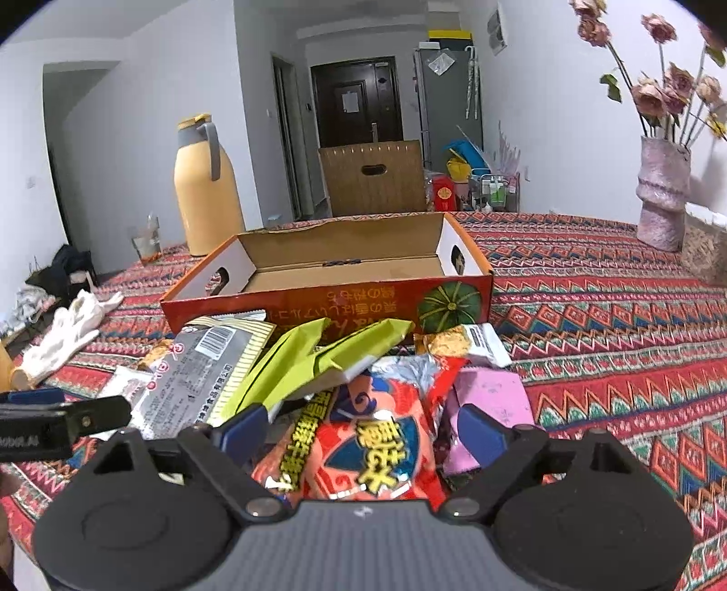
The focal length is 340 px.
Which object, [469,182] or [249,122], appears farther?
[249,122]

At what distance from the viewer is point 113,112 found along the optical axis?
7.168ft

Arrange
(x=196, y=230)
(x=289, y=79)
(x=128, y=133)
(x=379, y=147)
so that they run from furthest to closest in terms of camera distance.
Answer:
(x=289, y=79)
(x=128, y=133)
(x=379, y=147)
(x=196, y=230)

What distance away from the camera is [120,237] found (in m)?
2.961

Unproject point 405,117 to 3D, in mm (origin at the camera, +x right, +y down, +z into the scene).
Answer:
(580, -2964, 4074)

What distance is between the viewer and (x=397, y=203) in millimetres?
1225

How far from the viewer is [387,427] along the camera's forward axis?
17.8 centimetres

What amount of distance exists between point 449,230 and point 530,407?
28.4 centimetres

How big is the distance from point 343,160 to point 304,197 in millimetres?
2918

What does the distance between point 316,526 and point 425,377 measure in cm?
16.5

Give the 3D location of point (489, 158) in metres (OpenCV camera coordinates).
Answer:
(1.047, -1.421, 2.446)

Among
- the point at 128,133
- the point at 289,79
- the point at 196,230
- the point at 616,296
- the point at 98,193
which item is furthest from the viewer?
the point at 289,79

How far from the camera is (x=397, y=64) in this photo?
362.5 cm

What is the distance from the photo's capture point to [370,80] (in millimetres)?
3807

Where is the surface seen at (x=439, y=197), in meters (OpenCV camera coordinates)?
(0.440, -0.773, 1.864)

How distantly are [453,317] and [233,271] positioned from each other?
1.051 ft

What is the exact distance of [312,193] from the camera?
4.216 m

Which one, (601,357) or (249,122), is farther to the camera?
(249,122)

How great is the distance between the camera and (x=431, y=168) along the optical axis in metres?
2.791

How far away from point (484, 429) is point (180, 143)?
0.766 m

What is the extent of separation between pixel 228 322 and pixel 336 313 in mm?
98

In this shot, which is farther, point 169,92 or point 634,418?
point 169,92

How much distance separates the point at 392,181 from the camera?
1.191 metres
